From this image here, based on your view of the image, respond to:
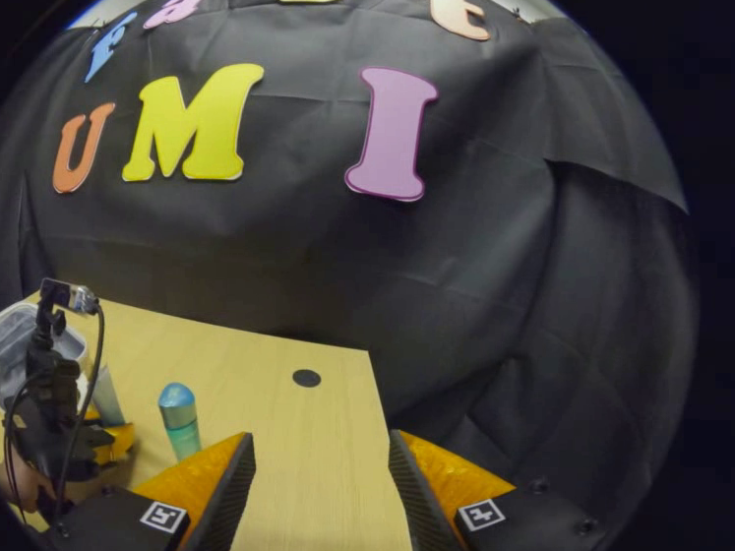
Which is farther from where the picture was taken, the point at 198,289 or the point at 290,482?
the point at 198,289

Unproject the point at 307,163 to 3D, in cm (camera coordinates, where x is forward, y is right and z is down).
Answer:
(61.7, -11.1, -26.2)

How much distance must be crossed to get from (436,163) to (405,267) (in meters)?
0.266

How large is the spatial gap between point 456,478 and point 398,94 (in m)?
0.722

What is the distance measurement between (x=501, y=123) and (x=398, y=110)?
247 millimetres

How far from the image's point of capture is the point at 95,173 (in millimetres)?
556

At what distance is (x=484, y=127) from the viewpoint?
63.6 centimetres

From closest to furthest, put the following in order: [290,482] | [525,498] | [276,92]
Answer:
[525,498], [290,482], [276,92]

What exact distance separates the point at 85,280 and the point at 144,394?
45.6 cm

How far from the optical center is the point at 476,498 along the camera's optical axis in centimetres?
7.4

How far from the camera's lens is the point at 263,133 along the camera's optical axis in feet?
1.942

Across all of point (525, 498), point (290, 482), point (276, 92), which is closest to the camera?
point (525, 498)

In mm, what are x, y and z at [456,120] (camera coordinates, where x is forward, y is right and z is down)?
(625, 205, -395)

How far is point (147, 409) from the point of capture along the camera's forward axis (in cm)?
36.9

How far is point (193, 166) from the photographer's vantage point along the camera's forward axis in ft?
1.947

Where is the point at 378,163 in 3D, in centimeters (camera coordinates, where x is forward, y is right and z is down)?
(63.1, 2.9, -26.1)

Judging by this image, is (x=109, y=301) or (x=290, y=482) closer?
(x=290, y=482)

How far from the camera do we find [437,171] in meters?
0.655

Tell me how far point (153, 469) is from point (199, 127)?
28.58 inches

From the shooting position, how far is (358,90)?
582 millimetres

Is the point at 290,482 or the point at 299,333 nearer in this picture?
the point at 290,482

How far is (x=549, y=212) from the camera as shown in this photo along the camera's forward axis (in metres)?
0.689

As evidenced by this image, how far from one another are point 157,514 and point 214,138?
72.6 cm
